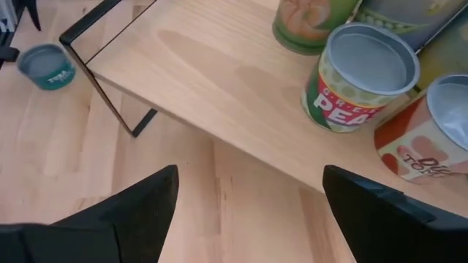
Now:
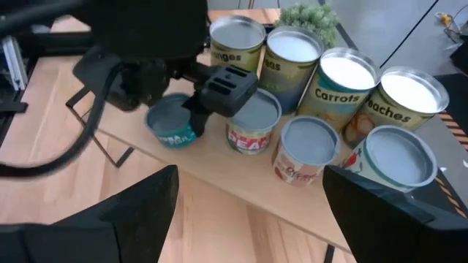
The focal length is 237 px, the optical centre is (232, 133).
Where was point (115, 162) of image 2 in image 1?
[130, 129]
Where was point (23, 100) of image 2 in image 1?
[12, 45]
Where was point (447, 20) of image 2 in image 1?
out of view
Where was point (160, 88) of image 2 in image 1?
moved
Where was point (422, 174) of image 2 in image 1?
out of view
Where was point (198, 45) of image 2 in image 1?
moved
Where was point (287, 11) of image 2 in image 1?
out of view
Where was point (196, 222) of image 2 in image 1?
[237, 212]
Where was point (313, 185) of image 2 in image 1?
[442, 185]
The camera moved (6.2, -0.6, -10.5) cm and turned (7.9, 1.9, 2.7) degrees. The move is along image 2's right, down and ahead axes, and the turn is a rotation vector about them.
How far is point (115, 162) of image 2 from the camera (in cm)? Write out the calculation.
Match in image 1: (130, 129)
Lens distortion: small
Corrected for the turn = (130, 129) rotated by (-7.9, -1.9, -2.7) degrees = (120, 167)
Parallax in x = 120 − 115 = 5 px, too small to triangulate
Depth ≈ 44.0 cm
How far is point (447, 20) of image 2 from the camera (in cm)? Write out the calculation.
Match in image 1: out of view, so can't triangulate
Depth ≈ 241.4 cm
